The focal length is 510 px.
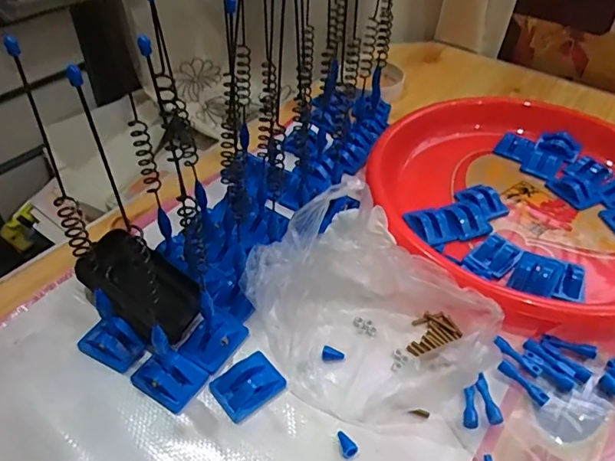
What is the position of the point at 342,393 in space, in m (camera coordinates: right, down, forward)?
(0.024, 0.113, 0.351)

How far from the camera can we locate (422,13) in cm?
78.8

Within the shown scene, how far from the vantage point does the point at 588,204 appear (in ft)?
1.63

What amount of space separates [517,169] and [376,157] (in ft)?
0.52

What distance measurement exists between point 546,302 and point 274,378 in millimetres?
222

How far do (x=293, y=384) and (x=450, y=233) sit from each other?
20.5 centimetres

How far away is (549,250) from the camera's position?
1.487 ft

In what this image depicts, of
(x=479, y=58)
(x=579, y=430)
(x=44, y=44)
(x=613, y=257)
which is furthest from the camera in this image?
(x=44, y=44)

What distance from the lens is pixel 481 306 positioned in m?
0.37

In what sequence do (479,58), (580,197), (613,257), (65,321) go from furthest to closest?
(479,58)
(580,197)
(613,257)
(65,321)

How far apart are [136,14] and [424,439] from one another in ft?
3.51

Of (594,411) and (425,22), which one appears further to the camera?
(425,22)

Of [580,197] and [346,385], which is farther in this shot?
[580,197]

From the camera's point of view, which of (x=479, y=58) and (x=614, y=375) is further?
(x=479, y=58)

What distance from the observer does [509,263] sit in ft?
1.41

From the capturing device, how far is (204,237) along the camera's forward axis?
1.457 ft

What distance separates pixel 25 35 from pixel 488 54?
2.877ft

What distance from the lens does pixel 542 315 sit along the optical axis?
0.40 meters

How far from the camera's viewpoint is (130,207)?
1.610ft

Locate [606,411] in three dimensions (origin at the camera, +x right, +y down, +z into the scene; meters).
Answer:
(0.202, 0.123, 0.344)

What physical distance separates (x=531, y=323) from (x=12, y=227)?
1098 millimetres

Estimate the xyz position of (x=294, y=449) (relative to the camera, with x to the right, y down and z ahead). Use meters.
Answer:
(-0.008, 0.142, 0.327)

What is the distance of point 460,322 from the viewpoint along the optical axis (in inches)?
15.54
